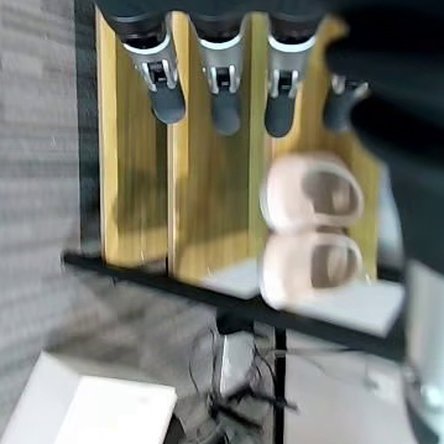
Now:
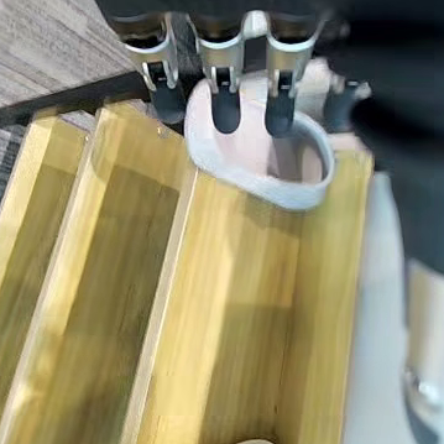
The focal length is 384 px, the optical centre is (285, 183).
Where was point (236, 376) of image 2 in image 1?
[312, 129]
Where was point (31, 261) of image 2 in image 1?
[130, 90]
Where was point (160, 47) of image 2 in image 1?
on the gripper
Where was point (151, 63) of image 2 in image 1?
on the gripper
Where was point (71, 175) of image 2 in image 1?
hidden
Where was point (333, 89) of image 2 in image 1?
on the gripper
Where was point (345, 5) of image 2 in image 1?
on the gripper
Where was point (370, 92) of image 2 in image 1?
on the gripper
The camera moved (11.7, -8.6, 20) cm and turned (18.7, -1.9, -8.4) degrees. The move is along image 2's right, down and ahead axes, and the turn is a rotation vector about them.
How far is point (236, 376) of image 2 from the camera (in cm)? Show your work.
Match in image 1: (312, 129)
Lens distortion: small
Without the rotation = (312, 129) rotated by (-18.7, 1.9, 8.4) degrees = (324, 261)
Disparity in y = 261 − 376 = -115 px
Pixels from centre = 261 − 183 = 78 px
Depth = (focal length × move down − pixels from centre × move ahead) ÷ disparity = (384 × (-8.6) − 78 × 20) ÷ (-115) = (-3302.4 − 1560) ÷ (-115) = -4862.4 ÷ (-115) = 42.3 cm
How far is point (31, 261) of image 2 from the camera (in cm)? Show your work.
Match in image 1: (130, 90)
Lens distortion: small
Without the rotation = (130, 90) rotated by (-18.7, 1.9, 8.4) degrees = (155, 197)
Disparity in x = 155 − 31 = 124 px
Pixels from centre = 155 − 285 = -130 px
Depth = (focal length × move right − pixels from centre × move ahead) ÷ disparity = (384 × 11.7 − (-130) × 20) ÷ 124 = (4492.8 − (-2600)) ÷ 124 = 7092.8 ÷ 124 = 57.2 cm
